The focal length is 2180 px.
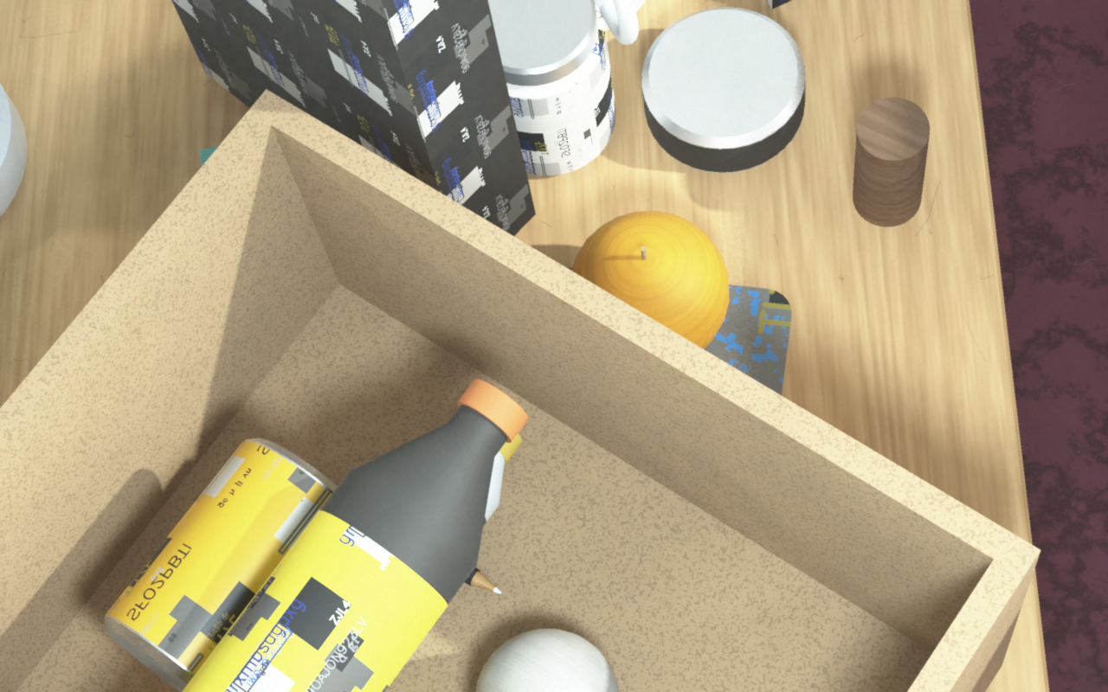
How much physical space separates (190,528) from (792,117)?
378 millimetres

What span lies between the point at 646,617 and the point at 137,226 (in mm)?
351

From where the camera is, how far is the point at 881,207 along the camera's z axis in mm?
1106

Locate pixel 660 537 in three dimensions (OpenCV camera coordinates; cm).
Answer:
(5.2, 9.3, 106.4)

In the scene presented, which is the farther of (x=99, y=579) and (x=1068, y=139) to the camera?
(x=1068, y=139)

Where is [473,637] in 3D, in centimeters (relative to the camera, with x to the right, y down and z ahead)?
(-3.9, 14.1, 105.2)

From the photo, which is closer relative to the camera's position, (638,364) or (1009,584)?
(1009,584)

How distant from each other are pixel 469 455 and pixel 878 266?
0.905 feet

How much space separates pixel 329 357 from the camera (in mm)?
1120

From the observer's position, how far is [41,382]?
0.943 meters

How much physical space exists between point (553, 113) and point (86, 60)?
290 mm

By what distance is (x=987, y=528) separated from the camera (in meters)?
0.876

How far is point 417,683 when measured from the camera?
3.430 feet

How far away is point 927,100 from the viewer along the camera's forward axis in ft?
3.781

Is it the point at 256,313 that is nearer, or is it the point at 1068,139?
the point at 256,313

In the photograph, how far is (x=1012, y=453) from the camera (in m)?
1.068

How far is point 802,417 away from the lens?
90.3 cm
